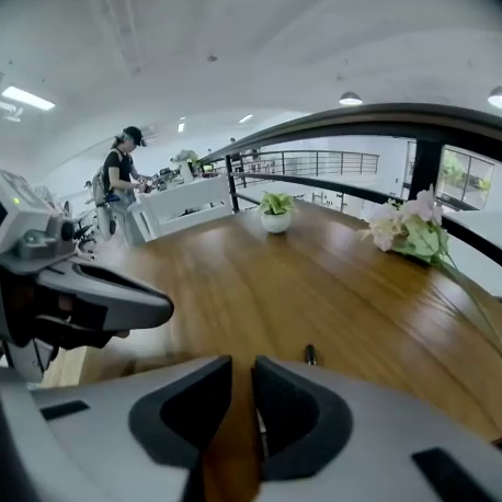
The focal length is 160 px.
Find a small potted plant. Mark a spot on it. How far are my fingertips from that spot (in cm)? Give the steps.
Where the fingertips would meet: at (233, 352), depth ≈ 10.7 cm
Small potted plant: at (276, 206), depth ≈ 30.6 cm
Forward = object depth - fingertip depth = 30.6 - 10.7 = 19.9 cm
Right of the fingertips ≈ 7.1 cm
Down from the fingertips ≈ -18.7 cm
Straight-line distance = √(forward² + right² + down²) = √(19.9² + 7.1² + (-18.7)²) = 28.2 cm
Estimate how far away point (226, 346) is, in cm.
15.8
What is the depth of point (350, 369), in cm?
11.8
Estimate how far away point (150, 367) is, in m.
0.146
